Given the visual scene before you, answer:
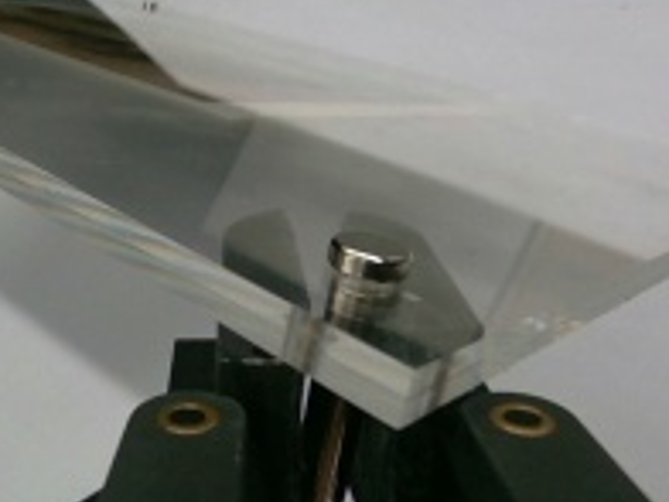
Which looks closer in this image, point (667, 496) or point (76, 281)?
point (667, 496)

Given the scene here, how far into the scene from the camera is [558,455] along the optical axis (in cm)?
6.8

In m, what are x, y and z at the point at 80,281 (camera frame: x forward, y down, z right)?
(0.252, 0.011, -0.089)

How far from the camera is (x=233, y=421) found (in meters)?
0.070

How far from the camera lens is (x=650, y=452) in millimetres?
185

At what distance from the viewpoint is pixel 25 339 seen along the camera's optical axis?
233mm

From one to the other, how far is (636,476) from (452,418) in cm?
12.6

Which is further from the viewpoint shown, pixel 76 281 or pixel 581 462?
pixel 76 281

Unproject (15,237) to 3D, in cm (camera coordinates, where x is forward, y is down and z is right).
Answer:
(27.5, -0.5, -12.4)

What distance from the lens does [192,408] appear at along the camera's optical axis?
0.237ft

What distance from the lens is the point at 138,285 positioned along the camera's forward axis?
0.812ft

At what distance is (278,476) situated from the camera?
7.9 centimetres

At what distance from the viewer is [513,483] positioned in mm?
63

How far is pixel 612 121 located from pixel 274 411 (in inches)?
9.72

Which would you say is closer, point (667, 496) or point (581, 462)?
point (581, 462)

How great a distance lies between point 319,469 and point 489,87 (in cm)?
25.9

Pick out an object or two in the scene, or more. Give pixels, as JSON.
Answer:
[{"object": "stud", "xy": [370, 257]}, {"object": "plate", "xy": [87, 114]}]

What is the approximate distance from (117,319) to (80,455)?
5.2 cm
